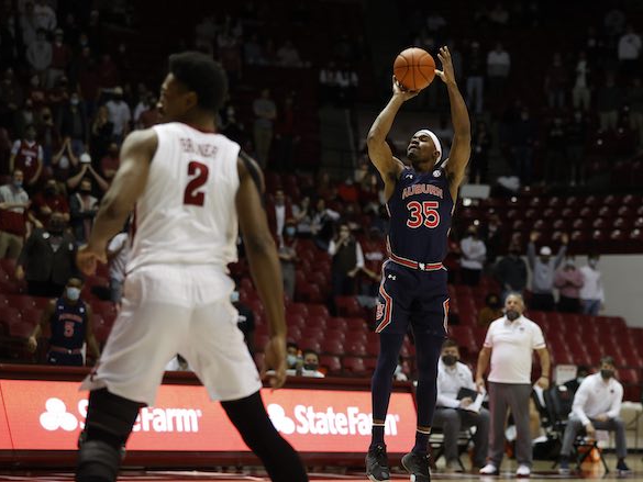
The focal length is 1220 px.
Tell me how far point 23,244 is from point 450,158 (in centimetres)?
986

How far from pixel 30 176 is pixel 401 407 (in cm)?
781

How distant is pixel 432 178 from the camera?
8507 mm

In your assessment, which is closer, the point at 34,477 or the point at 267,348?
the point at 267,348

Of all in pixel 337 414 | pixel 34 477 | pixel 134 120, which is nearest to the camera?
pixel 34 477

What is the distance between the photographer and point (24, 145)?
18037 millimetres

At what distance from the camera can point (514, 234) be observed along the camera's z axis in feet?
81.7

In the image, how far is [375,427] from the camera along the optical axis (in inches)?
325

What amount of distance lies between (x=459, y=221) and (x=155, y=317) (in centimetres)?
2135

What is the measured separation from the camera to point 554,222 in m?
25.9

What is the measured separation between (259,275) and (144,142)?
73 cm

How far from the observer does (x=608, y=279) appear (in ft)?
83.0

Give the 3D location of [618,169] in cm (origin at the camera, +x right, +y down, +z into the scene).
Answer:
(649, -156, 2663)

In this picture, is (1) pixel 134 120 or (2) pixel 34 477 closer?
(2) pixel 34 477

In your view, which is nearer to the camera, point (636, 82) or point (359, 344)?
point (359, 344)

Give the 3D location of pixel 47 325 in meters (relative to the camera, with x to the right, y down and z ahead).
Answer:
(-3.13, 0.97, 13.93)

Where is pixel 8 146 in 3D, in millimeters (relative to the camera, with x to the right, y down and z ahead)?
(-4972, -1500, 19335)

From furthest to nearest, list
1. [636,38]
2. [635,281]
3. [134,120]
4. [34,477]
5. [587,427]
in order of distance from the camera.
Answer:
[636,38]
[635,281]
[134,120]
[587,427]
[34,477]

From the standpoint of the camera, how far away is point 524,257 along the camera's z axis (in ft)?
83.1

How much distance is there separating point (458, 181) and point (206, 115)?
3.61 m

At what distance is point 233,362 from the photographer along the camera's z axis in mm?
5059

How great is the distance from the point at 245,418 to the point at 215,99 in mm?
1372

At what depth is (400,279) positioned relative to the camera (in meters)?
8.34
